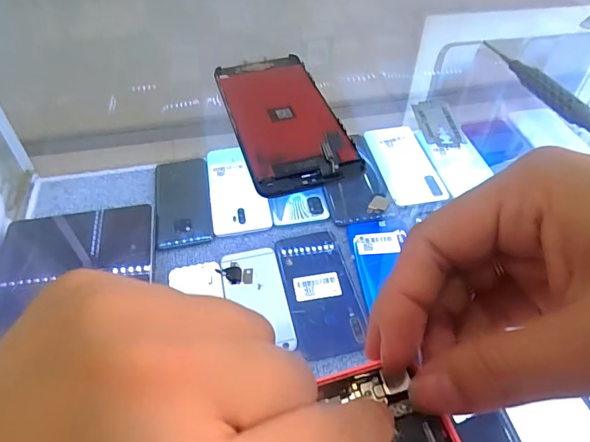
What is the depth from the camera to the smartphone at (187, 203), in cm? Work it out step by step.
Edges: (184, 160), (184, 246)
True size across the view ~ 11.5 cm
Apparent size = 246 - 160 = 86 px
Focal length ~ 440 px
Depth = focal length * true size / apparent size = 440 * 11.5 / 86 = 58.8 cm
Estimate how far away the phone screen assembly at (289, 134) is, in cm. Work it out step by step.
Edges: (264, 60), (311, 189)
True size across the view ~ 7.6 cm
Apparent size = sqrt((311 - 264)**2 + (189 - 60)**2) = 137 px
Depth = focal length * true size / apparent size = 440 * 7.6 / 137 = 24.4 cm
